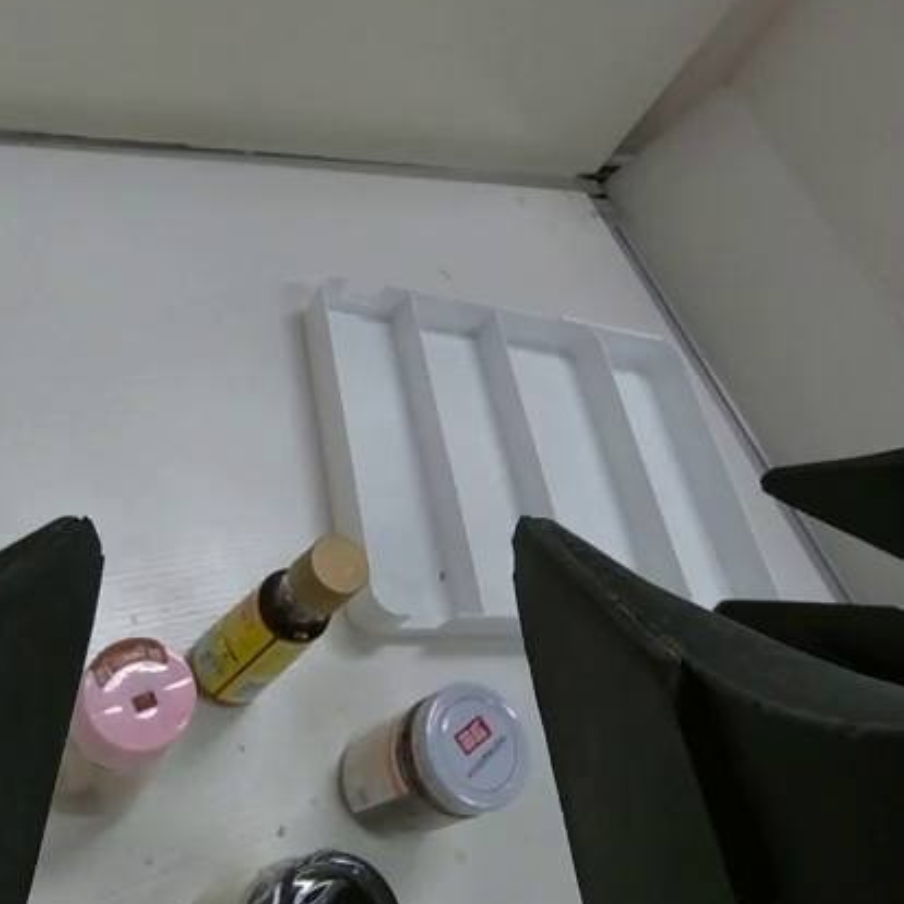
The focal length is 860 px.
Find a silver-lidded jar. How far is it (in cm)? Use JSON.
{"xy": [442, 765], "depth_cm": 39.5}
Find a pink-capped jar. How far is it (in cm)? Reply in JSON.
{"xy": [136, 702], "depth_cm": 34.0}
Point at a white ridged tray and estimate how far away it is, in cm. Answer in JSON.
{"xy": [470, 418], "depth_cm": 66.0}
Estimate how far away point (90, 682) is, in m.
0.34
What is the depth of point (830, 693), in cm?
6.9
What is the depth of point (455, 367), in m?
0.68
